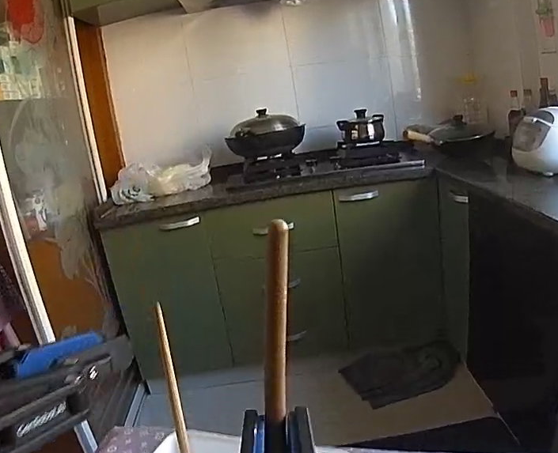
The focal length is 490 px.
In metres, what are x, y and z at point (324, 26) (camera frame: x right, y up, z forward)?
(0.211, 0.935, 2.124)

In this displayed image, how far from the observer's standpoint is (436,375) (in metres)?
1.756

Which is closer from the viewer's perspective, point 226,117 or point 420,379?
point 420,379

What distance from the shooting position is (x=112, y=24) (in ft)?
6.772

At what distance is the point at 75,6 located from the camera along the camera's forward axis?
1686mm

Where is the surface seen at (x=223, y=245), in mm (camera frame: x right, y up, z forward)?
(-202, -68, 1783)

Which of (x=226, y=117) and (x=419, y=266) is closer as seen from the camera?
(x=419, y=266)

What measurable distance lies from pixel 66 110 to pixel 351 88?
1.241 metres

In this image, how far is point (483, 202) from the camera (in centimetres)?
136.5

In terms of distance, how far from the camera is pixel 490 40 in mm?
1978

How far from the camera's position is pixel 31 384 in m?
0.177

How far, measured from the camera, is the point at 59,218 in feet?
4.887

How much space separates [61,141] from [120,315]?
75.2 cm

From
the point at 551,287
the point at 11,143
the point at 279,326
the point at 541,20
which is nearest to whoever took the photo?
the point at 279,326

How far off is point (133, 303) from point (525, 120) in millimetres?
1581

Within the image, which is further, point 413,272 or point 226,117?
point 226,117

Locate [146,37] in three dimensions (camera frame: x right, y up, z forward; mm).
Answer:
(-596, 896, 2092)

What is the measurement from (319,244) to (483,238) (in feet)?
2.039

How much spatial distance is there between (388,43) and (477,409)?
5.358ft

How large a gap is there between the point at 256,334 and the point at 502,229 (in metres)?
1.038

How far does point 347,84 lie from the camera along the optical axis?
218.4 centimetres

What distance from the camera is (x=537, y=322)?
1.108 meters

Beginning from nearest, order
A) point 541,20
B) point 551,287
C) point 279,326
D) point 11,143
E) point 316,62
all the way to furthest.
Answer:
1. point 279,326
2. point 551,287
3. point 11,143
4. point 541,20
5. point 316,62
